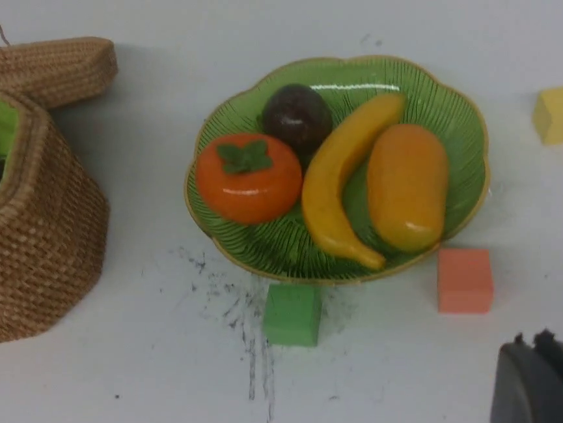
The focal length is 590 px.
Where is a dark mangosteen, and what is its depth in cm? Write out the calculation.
Pixel: (297, 118)
Opposite edges: (271, 96), (323, 139)
Apparent size = sqrt((323 - 271)^2 + (139 - 96)^2) = 67 px
Physical size ≈ 5.8 cm
Depth = focal length * physical size / apparent size = 590 * 5.8 / 67 = 51.1 cm
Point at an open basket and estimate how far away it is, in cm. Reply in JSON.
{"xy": [5, 246], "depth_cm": 40.5}
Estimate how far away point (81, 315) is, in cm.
48.7
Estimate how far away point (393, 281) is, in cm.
45.9
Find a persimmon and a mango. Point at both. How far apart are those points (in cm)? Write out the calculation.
Persimmon: pixel (246, 178), depth ≈ 45.8 cm
Mango: pixel (406, 186), depth ≈ 43.5 cm
Difference in the image plane ≈ 12.1 cm
Depth difference = 45.8 - 43.5 = 2.3 cm
Straight-line distance = sqrt(difference in the image plane^2 + depth difference^2) = sqrt(12.1^2 + 2.3^2) = 12.3 cm
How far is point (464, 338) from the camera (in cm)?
42.3
